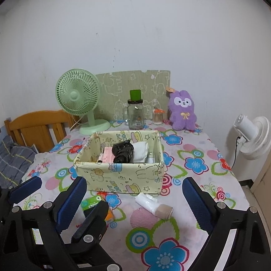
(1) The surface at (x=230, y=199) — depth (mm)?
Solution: 226 millimetres
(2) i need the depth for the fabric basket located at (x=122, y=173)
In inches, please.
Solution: 9.8 inches
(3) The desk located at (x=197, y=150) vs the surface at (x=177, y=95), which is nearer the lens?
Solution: the desk located at (x=197, y=150)
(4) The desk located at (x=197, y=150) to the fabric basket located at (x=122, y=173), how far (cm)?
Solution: 31.6 centimetres
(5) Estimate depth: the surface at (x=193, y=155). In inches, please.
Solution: 16.1 inches
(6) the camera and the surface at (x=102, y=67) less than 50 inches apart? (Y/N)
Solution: Y
